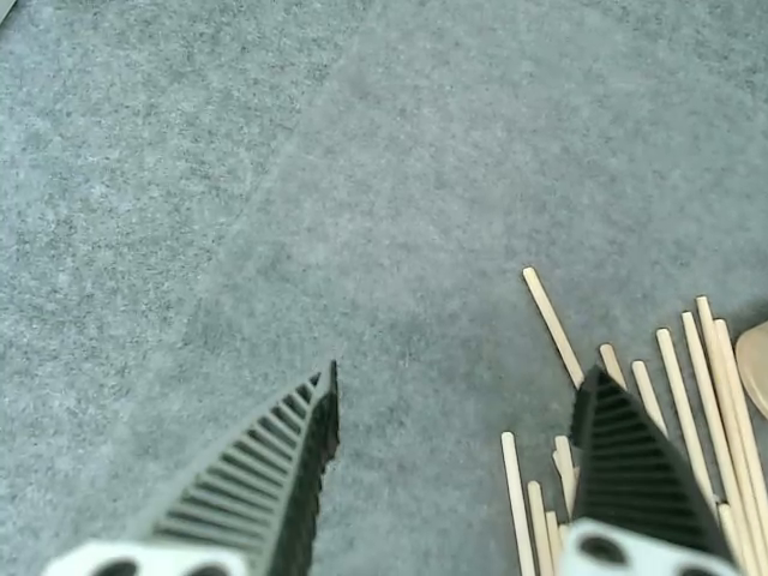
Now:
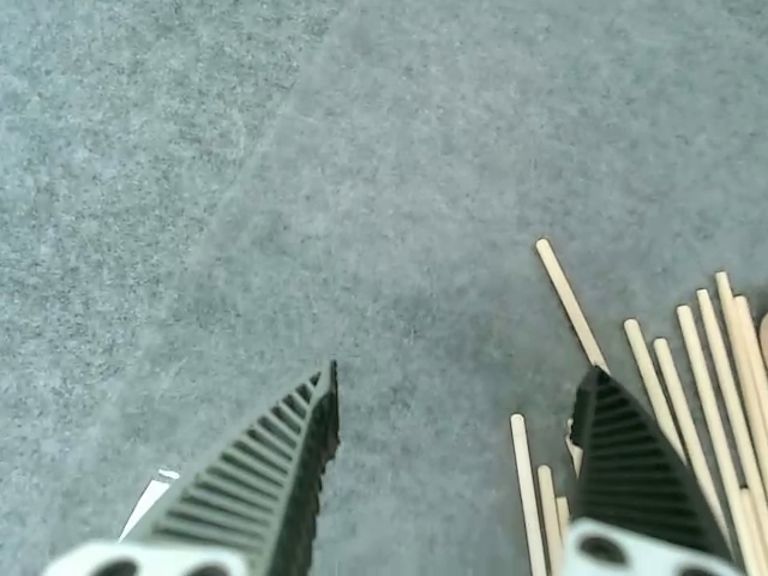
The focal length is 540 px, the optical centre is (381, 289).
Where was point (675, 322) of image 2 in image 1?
[654, 344]
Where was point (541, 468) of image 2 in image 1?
[531, 484]
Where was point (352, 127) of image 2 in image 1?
[350, 164]
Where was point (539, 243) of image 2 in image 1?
[526, 271]
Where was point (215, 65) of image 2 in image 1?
[224, 107]
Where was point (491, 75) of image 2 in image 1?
[479, 116]
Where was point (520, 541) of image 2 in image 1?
[511, 555]
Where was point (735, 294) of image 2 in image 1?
[714, 318]
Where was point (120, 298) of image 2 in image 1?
[133, 322]
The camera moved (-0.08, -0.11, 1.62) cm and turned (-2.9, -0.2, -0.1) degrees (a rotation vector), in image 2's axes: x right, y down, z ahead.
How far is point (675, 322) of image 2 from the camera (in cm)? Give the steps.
Same point in image 1: (654, 344)
Lens distortion: small
Without the rotation = (654, 344) rotated by (2.9, 0.2, 0.1) degrees = (655, 317)
Disparity in x = 655 − 675 = -20 px
Pixels from centre = 655 − 381 = 274 px
Depth = (focal length × move right − pixels from centre × move ahead) ÷ disparity = (540 × (-0.08) − 274 × 1.62) ÷ (-20) = (-43.2 − 443.88) ÷ (-20) = -487.08 ÷ (-20) = 24.4 cm
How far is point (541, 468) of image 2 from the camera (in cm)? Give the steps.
Same point in image 1: (531, 484)
Lens distortion: small
Without the rotation = (531, 484) rotated by (2.9, 0.2, 0.1) degrees = (530, 454)
Disparity in y = 454 − 468 = -14 px
Pixels from centre = 454 − 289 = 165 px
Depth = (focal length × move down − pixels from centre × move ahead) ÷ disparity = (540 × (-0.11) − 165 × 1.62) ÷ (-14) = (-59.4 − 267.3) ÷ (-14) = -326.7 ÷ (-14) = 23.3 cm
